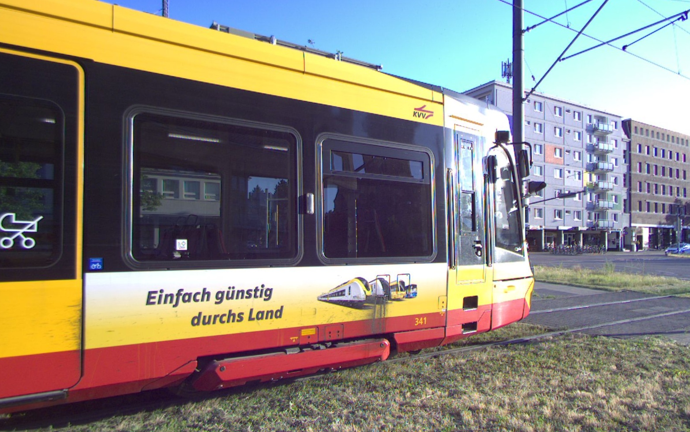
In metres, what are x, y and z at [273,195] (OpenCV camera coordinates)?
(-0.69, -0.19, 4.18)

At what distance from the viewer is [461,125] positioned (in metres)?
5.48

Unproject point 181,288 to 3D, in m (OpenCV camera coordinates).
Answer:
(-1.35, 0.57, 3.57)

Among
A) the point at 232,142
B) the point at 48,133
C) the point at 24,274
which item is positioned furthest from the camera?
the point at 232,142

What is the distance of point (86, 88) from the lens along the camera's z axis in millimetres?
3271

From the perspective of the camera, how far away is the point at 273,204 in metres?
4.18

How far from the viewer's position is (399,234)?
5418 millimetres

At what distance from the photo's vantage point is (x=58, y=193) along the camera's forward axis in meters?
3.23

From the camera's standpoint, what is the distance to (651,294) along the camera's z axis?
11252 millimetres

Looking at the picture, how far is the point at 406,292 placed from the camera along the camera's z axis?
478 centimetres

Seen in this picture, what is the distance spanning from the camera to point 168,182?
3533 mm

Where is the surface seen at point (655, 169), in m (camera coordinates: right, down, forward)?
(53.73, -7.67, 75.39)

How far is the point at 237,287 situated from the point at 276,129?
1451mm

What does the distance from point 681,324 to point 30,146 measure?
30.0ft

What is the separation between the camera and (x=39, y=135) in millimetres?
3156

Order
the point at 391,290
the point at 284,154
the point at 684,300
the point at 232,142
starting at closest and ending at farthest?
1. the point at 284,154
2. the point at 391,290
3. the point at 232,142
4. the point at 684,300

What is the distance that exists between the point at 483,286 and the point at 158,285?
3.94 meters

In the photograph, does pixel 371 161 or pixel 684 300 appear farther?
pixel 684 300

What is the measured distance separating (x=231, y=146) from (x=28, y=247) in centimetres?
318

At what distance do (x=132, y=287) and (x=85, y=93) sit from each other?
145 centimetres

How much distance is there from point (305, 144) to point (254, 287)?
4.57 ft

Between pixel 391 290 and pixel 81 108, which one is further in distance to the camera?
pixel 391 290

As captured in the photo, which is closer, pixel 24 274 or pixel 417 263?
pixel 24 274
